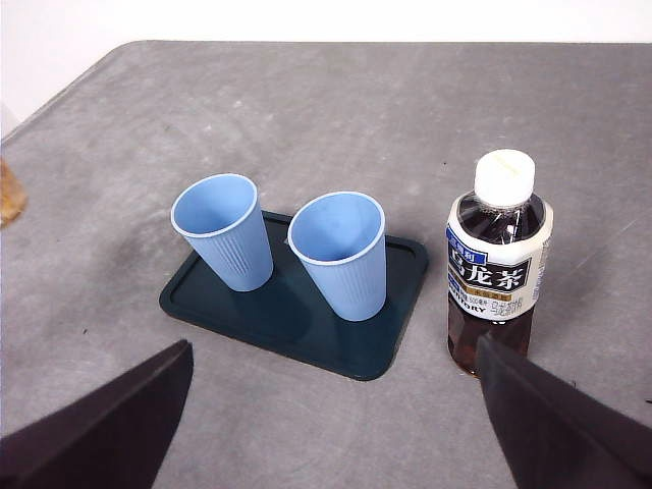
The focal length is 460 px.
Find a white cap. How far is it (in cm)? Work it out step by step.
Position in the image: (505, 170)
Edge pixels: (504, 149), (504, 206)
Apparent size = 206 - 149 = 57 px
Actual size ≈ 3.2 cm
Depth = focal length × actual size / apparent size = 460 × 3.2 / 57 = 25.8 cm
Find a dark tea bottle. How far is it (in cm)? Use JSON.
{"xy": [499, 229], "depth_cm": 26.2}
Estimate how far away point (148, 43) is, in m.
0.97
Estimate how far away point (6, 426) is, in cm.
44.4
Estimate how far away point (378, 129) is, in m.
0.63
